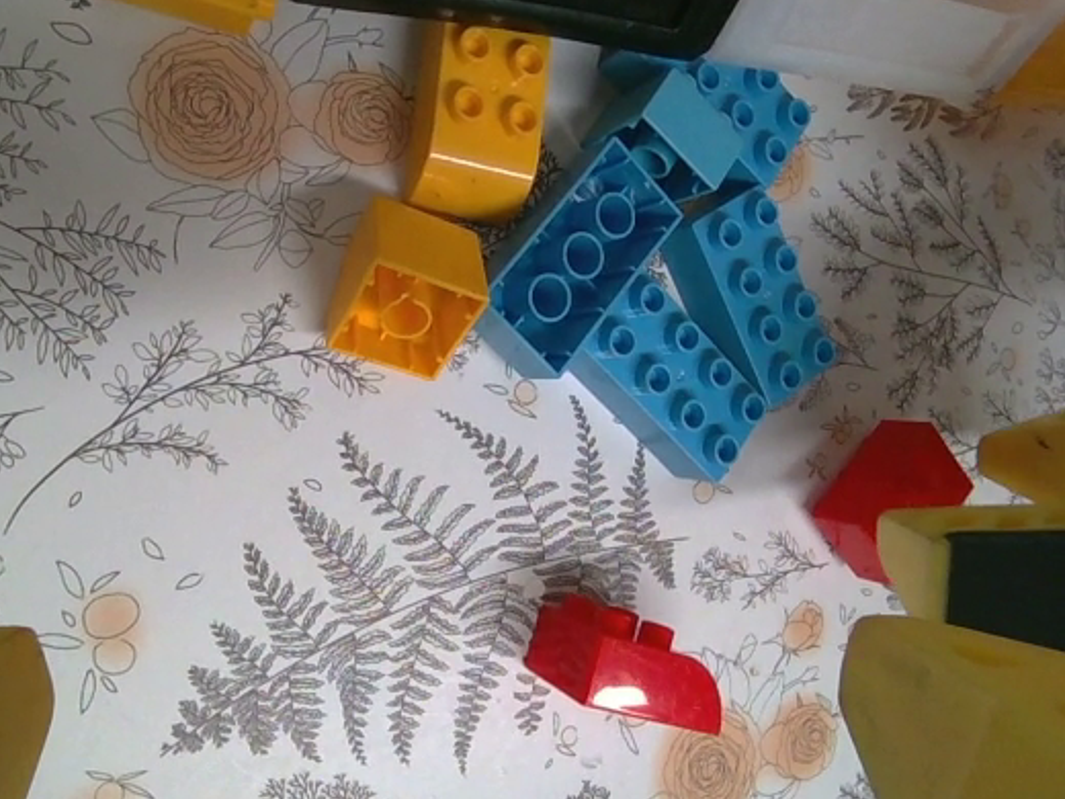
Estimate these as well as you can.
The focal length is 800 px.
Can you tell how far the orange-yellow brick @ (484, 76) is from the camera? I need it in mm. Just the number. Answer: 212
Does the red lego @ (588, 650) measure wider than 10 millimeters across? (yes/no) Answer: yes
how wide would u say the orange-yellow brick @ (484, 76) is
I need it in mm. Just the number. Answer: 34
How long is the red lego @ (588, 650)? I need it in mm. Just the number. Answer: 53
